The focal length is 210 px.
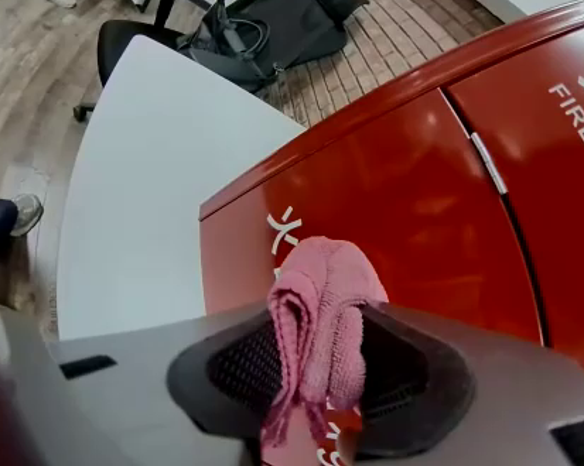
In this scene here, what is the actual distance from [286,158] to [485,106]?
0.153 m

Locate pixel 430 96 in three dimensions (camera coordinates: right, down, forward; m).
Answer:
(0.086, -0.083, 0.098)

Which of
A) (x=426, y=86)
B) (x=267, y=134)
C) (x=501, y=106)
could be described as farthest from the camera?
(x=267, y=134)

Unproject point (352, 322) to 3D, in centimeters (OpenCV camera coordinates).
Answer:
(2.5, 4.0, 9.0)

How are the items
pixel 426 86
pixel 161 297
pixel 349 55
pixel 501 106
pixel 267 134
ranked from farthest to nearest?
pixel 349 55 → pixel 267 134 → pixel 161 297 → pixel 426 86 → pixel 501 106

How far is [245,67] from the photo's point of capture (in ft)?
1.682

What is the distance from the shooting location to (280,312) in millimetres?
91

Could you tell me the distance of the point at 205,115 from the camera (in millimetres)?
345

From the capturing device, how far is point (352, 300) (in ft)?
0.315

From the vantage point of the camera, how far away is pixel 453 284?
0.300 ft

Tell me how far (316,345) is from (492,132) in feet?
0.460

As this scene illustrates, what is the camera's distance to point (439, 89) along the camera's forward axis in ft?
0.309

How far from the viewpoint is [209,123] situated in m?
0.349

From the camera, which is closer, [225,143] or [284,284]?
[284,284]

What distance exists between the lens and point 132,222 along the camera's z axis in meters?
0.231

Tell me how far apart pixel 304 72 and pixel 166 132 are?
31.25 inches

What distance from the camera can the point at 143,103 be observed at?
0.259 metres

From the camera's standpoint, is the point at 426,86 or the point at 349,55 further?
the point at 349,55

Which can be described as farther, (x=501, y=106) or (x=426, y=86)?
(x=426, y=86)

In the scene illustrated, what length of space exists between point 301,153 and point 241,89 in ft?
1.322

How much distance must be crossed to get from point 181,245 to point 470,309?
29.7 cm

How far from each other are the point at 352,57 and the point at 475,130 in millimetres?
826

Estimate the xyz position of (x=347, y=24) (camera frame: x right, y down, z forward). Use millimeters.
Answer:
(216, -901, 638)
